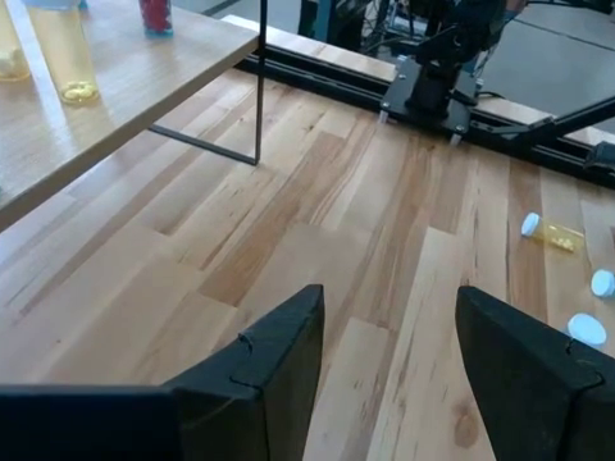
Prompt: If this photo were flipped upside down, would the white cap at column 586, row 331 appear below the small yellow bottle at column 557, row 236?
a: no b: yes
Response: a

Prompt: Which way should the camera pan to push the white cap at column 586, row 331 out of the frame as quickly as possible: left or right?
a: right b: left
Response: b

Prompt: A horizontal line sweeps up the photo from the bottom edge. Which of the small yellow bottle at column 557, row 236 or the white cap at column 586, row 331 does it touch first?
a: the small yellow bottle b: the white cap
Response: b

Prompt: With one ping from a sonar on the camera, would it pick up the echo off the white cap at column 586, row 331 after the one off the small yellow bottle at column 557, row 236?
a: no b: yes
Response: a

